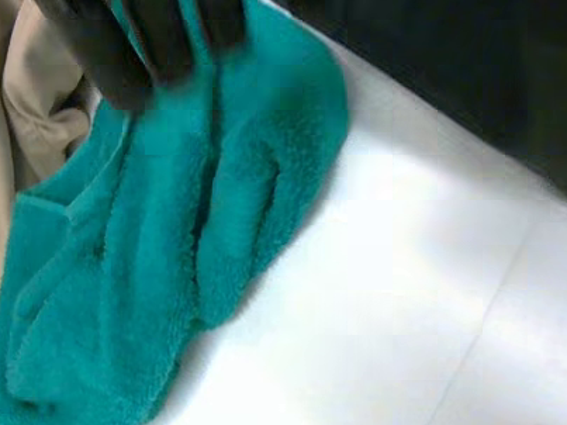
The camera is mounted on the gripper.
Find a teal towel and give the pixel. column 177, row 235
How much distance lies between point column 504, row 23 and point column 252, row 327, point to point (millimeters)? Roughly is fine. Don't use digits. One hundred sixty millimetres.
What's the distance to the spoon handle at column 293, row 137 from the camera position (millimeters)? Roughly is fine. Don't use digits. Not in this picture.
